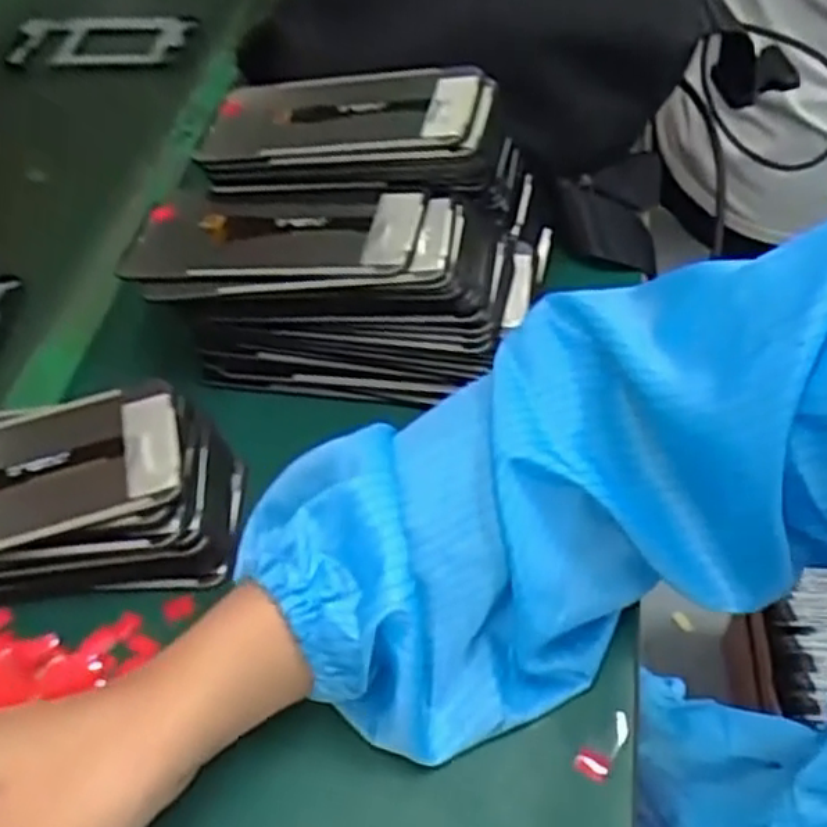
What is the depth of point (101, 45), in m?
0.718
